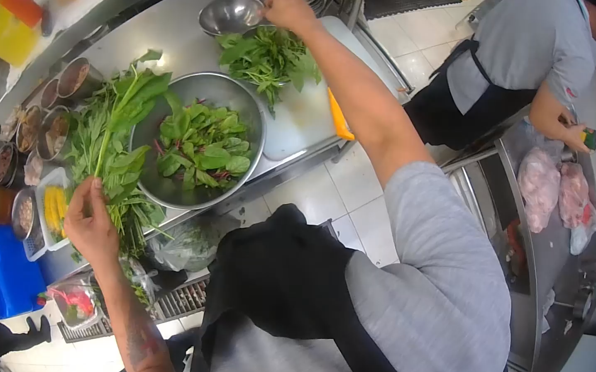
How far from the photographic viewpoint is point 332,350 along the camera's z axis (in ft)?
0.632

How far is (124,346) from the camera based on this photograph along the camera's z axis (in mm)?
280

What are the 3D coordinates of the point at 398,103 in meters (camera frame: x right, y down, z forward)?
(0.140, -0.111, 0.317)

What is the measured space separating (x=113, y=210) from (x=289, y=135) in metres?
0.473

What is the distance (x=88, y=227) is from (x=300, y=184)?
1.310 m

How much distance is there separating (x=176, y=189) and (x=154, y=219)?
96 millimetres

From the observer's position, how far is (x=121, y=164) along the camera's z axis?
30.9cm

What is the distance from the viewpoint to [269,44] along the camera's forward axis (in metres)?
0.523

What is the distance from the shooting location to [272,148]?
58.6 cm

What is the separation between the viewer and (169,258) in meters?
0.923

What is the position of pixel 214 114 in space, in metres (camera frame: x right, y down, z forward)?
(-0.197, -0.173, 0.571)

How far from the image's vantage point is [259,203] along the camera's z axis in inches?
57.43

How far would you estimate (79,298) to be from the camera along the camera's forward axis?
2.781 feet

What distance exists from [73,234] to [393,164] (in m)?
0.425

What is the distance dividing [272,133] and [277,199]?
926 millimetres

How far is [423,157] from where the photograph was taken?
304mm

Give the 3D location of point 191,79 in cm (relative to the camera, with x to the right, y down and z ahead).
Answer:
(-25.0, -25.9, 53.7)
